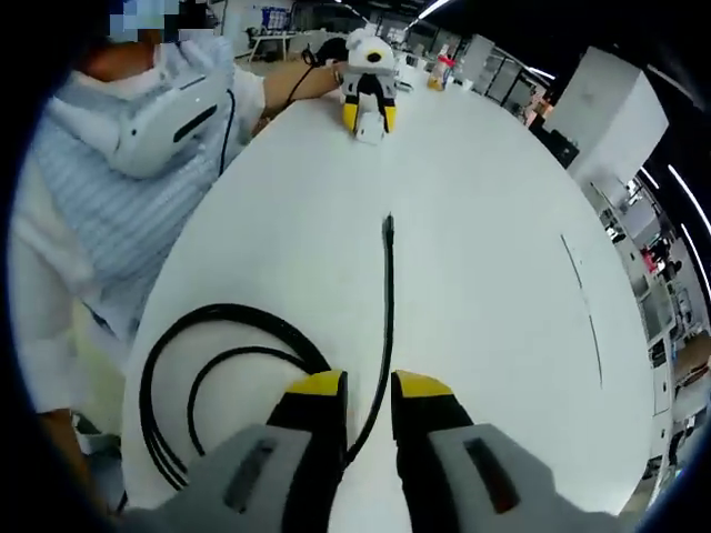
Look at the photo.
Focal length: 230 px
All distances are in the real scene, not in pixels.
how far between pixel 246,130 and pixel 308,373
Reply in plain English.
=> Between pixel 246,130 and pixel 308,373, the distance is 0.447m.
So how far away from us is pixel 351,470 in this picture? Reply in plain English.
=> Looking through the camera, pixel 351,470 is about 0.116m away.
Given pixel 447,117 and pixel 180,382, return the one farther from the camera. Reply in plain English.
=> Checking pixel 447,117 against pixel 180,382, the farther from the camera turns out to be pixel 447,117.
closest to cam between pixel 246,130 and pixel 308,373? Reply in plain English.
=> Looking at pixel 246,130 and pixel 308,373, the camera sits closer to pixel 308,373.
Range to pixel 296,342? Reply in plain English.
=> From where the picture was taken, pixel 296,342 is about 0.152m away.
